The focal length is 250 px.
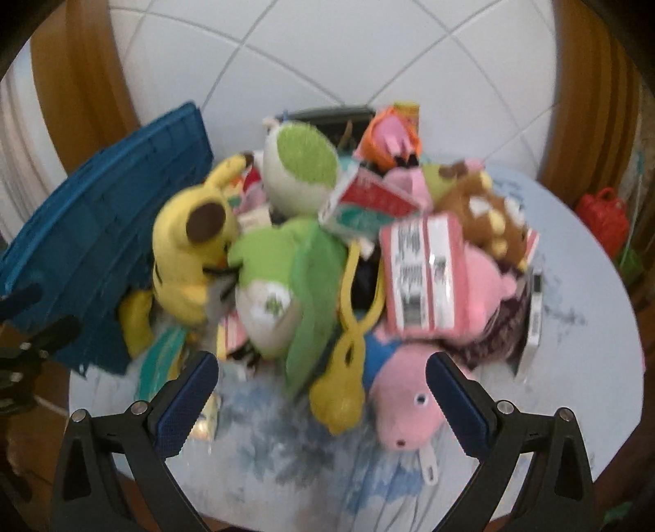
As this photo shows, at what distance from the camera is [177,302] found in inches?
13.12

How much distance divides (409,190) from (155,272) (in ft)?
1.328

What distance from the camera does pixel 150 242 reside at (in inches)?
14.54

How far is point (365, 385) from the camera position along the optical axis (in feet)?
0.773

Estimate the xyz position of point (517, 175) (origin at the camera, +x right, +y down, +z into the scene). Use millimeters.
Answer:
(672, -359, 619)

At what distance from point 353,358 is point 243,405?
0.181 m

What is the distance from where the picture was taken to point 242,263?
22.1 centimetres

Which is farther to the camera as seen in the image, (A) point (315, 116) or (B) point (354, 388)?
(A) point (315, 116)

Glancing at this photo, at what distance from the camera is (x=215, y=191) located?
317 millimetres

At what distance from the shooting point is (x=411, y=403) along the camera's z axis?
7.84 inches

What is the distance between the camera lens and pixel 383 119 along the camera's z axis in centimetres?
37.3

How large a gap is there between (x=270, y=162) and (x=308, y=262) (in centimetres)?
16.1

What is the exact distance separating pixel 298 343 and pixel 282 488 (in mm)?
207

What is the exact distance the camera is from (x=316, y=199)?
0.996ft

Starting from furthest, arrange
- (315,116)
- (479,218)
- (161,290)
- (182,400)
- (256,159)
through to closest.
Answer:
(315,116), (256,159), (161,290), (479,218), (182,400)

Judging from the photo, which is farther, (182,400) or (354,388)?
(354,388)

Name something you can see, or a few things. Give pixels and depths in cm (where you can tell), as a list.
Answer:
- round pale table [593, 327]
- yellow plush [188, 253]: 26.8 cm
- pink pig plush [405, 401]: 20.2 cm
- pink packet [425, 278]: 21.6 cm
- red bag [606, 217]

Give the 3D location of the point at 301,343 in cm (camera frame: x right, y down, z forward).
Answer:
(-1.7, 5.1, 19.7)
